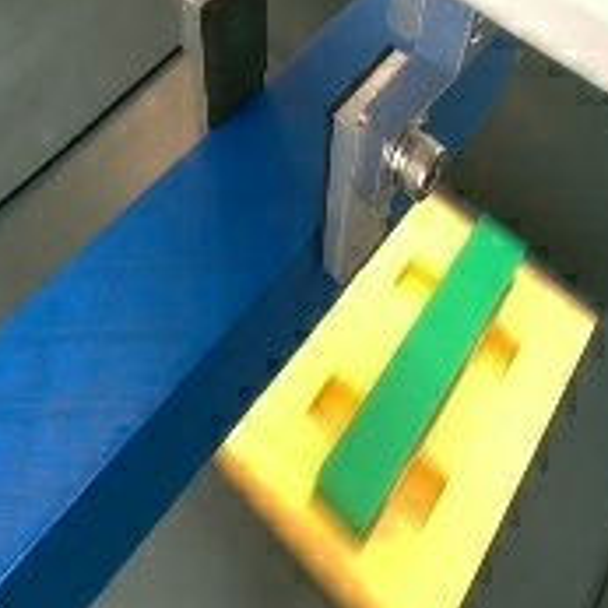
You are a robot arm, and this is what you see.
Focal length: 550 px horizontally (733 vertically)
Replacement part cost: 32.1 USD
Need depth of the green bar @ (412,381) from the camera. Answer in cm. Answer: The green bar @ (412,381) sits about 36.1 cm away.
Checking: how far is the yellow board @ (539,402) from my camera right now? Answer in cm. Answer: About 39.0 cm.
What distance separates the yellow board @ (539,402) from the green bar @ (412,381)? Answer in cm. Answer: That's roughly 9.7 cm.
Is the spot at pixel (346,388) out past 60 cm from the camera? Answer: no
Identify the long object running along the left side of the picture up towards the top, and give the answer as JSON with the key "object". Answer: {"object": "blue beam"}
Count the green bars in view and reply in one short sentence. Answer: There is one green bar.
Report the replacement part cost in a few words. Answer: 32.1 USD
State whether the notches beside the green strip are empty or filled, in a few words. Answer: They are empty.
